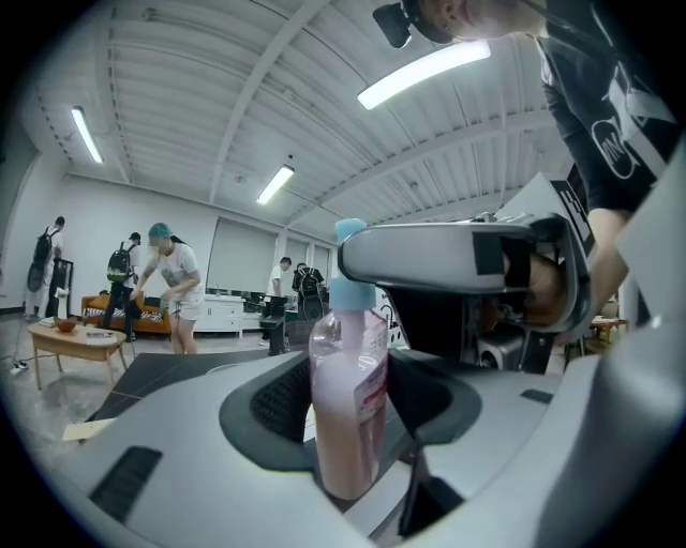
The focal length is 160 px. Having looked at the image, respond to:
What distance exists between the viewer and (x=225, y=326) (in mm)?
2503

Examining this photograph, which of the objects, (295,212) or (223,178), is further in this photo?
(295,212)

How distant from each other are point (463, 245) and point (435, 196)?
3.48 metres

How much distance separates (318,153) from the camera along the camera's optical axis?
1.93m

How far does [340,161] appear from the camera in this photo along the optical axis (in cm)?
207.2

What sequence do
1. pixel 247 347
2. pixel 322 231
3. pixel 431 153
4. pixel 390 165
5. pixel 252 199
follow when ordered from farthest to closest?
1. pixel 322 231
2. pixel 252 199
3. pixel 247 347
4. pixel 390 165
5. pixel 431 153

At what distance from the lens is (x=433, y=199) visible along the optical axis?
2.82m

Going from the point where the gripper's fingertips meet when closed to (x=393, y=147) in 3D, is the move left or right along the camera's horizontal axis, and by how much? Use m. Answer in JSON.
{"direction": "right", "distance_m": 0.628}

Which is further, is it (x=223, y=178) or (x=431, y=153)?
(x=223, y=178)

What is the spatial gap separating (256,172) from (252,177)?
14.8 cm

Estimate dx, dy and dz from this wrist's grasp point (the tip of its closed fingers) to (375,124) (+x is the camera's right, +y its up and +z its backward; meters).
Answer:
(0.338, 1.776, -1.344)

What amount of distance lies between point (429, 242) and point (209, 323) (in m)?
3.42

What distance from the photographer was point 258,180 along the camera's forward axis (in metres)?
2.39

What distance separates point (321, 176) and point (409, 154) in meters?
1.40

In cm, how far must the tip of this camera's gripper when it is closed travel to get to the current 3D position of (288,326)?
153.4

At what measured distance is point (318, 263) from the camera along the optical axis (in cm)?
487.4

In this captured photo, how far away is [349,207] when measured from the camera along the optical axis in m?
3.35

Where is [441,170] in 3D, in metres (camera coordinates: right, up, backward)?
(1.477, 1.600, -2.040)

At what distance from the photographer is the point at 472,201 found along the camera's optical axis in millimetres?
2521

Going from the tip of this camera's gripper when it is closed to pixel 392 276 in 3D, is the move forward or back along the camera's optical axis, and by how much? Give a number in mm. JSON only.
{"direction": "back", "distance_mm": 43}

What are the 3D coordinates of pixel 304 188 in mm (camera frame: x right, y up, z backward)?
(-749, 1567, -2734)

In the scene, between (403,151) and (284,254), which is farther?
(284,254)

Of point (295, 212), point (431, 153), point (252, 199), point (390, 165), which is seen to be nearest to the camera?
point (431, 153)

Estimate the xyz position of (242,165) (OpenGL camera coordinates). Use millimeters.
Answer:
(-1602, 1694, -1989)

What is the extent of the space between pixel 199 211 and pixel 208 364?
12.638 ft

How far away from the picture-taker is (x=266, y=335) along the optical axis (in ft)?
9.24

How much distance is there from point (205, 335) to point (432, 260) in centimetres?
369.1
